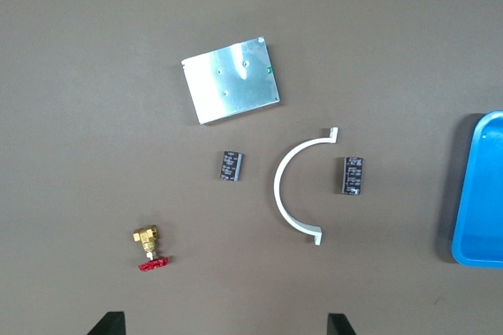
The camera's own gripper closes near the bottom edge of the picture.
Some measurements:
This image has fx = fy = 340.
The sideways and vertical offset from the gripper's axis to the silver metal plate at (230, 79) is 2 centimeters left and 22 centimeters up.
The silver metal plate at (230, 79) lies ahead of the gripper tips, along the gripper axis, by 38 centimeters.
